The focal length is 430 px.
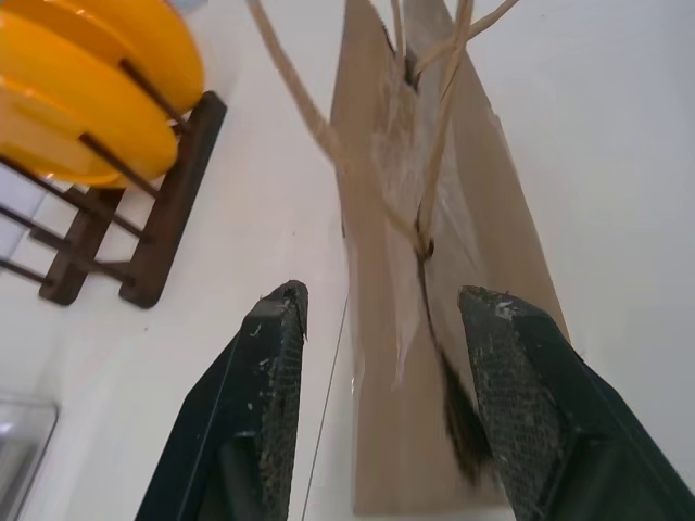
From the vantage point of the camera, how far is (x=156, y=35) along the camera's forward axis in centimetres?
30.0

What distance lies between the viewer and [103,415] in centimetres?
29.2

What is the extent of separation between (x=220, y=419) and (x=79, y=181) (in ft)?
1.185

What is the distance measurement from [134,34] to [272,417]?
1.066ft

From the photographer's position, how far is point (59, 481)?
281mm

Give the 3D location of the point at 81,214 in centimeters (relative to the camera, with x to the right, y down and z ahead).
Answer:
(-23.7, -4.3, 37.6)

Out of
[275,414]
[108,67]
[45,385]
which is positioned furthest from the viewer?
[45,385]

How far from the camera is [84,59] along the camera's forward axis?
0.241 meters

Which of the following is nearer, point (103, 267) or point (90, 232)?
point (103, 267)

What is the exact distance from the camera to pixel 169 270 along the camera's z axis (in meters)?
0.330

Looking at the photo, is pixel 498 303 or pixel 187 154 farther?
pixel 187 154

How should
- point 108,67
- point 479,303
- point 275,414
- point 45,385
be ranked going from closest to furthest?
point 275,414, point 479,303, point 108,67, point 45,385

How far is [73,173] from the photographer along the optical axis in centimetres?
34.1

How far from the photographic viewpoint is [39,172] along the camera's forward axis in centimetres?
33.6

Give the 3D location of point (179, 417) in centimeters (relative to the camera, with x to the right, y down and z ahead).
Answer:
(-2.6, 2.3, 6.4)

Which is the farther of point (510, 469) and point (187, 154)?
point (187, 154)

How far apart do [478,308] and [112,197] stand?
393 mm

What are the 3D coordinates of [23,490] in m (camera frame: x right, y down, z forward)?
(-0.221, 0.155, 0.287)

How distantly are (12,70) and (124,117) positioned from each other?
6.0 centimetres

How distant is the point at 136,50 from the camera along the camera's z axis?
1.001 feet

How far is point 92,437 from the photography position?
0.940 feet

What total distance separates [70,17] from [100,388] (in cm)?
25.3

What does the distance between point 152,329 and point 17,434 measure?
0.124 meters
